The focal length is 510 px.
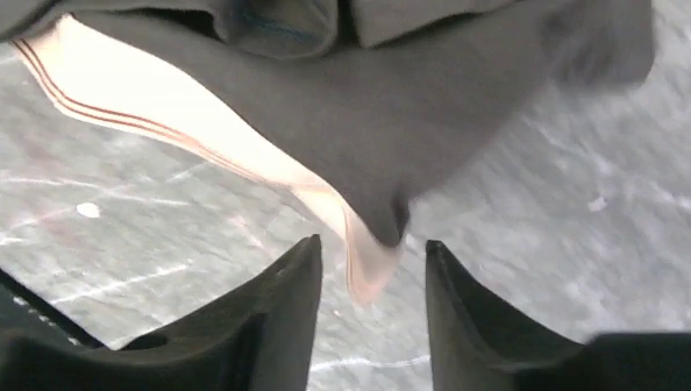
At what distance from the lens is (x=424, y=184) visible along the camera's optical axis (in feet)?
0.780

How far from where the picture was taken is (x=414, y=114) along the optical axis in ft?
0.716

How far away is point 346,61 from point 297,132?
0.037 meters

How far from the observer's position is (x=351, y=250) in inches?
10.35

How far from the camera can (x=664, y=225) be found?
24.1 centimetres

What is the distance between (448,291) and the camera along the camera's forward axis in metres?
0.099

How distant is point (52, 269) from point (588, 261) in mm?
298

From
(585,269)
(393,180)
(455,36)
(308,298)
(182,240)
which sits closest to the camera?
(308,298)

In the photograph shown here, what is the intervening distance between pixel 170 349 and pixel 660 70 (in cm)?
22.7

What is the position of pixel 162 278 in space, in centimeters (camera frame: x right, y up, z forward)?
(-10.3, -4.7, 29.5)

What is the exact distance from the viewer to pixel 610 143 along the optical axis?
22.7 centimetres

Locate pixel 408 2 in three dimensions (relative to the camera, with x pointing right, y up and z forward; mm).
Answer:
(26, 78, 200)

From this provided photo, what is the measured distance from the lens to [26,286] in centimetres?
31.0

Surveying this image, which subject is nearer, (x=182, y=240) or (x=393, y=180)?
(x=393, y=180)

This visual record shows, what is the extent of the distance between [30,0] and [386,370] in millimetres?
258

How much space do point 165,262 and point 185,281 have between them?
1.5cm

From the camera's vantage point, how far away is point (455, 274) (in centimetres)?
10.9

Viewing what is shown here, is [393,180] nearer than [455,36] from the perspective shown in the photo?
No

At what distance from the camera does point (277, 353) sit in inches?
3.78

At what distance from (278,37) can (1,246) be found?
208mm

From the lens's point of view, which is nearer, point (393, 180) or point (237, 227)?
point (393, 180)

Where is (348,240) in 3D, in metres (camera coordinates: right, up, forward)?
(0.002, -0.023, 0.261)

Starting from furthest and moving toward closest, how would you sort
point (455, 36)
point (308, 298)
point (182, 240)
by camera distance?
point (182, 240) → point (455, 36) → point (308, 298)
